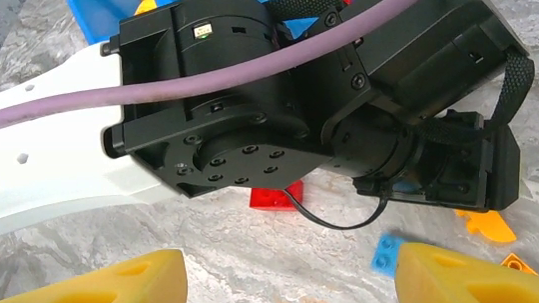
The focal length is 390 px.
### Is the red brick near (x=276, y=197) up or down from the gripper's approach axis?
down

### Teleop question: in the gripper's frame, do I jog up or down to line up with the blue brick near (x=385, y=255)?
down

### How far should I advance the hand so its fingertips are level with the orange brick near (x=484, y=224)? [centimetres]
17.0 centimetres

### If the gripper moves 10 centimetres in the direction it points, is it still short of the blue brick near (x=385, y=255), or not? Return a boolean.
true

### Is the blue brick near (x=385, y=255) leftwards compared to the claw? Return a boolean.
false

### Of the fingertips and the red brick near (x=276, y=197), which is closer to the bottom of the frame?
the fingertips

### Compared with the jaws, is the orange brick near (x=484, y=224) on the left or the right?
right

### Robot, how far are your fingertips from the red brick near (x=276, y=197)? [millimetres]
291 millimetres

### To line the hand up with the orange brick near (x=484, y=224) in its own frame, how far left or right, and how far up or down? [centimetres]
right: 15.7 centimetres, down: 13.6 centimetres

